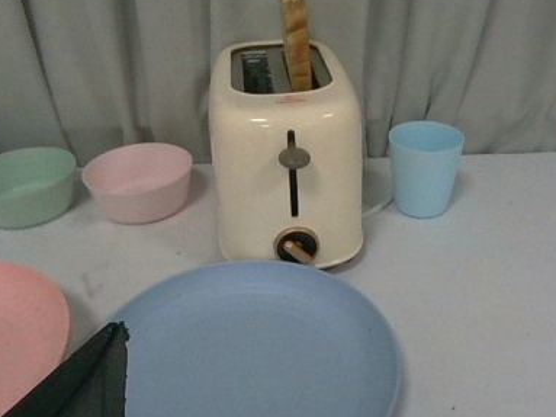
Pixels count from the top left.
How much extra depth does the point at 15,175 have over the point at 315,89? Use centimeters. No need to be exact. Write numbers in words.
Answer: fifteen centimetres
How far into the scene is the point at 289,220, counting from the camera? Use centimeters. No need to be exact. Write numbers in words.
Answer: forty-nine centimetres
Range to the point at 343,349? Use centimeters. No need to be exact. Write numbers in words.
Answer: forty-five centimetres
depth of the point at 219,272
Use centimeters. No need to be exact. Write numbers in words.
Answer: fifty-one centimetres
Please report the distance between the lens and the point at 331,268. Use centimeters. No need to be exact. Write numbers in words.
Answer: fifty-four centimetres
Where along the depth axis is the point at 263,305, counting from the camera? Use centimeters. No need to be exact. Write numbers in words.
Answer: forty-nine centimetres
